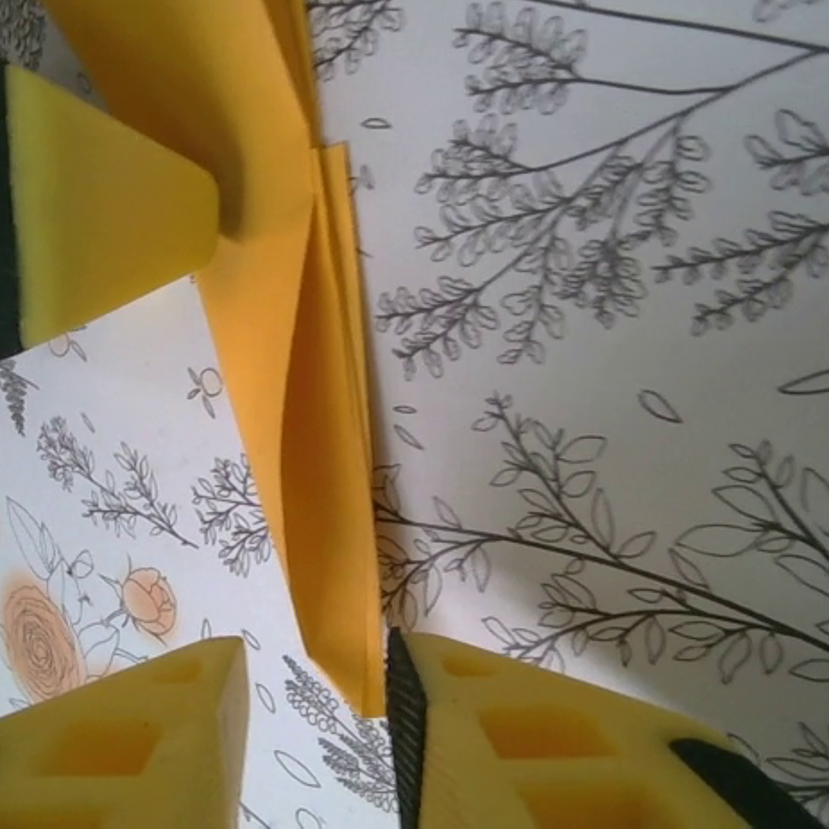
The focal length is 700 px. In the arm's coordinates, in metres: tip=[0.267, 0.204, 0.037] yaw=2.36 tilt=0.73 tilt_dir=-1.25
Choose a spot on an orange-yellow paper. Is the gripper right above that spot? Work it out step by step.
Orange-yellow paper: at (194, 54)
Where the gripper would land: (424, 596)
Error right in the image ≈ -0.042 m
Error up in the image ≈ 0.092 m
Image right, in the arm's axes = (cos(yaw), sin(yaw)) = (cos(2.36), sin(2.36)) = (-0.710, 0.704)
Image up, in the arm's axes = (-sin(yaw), cos(yaw)) = (-0.704, -0.710)
Move = error right × image right + error up × image up = -0.042 × (-0.710, 0.704) + 0.092 × (-0.704, -0.710) = (-0.035, -0.095) m
New position = tip + move = (0.267, 0.204) + (-0.035, -0.095) = (0.232, 0.109) m
Distance to move = √((-0.035)² + (-0.095)²) = 0.101 m
Lined up (within 0.02 m)? 0.101 ≥ 0.02, so no
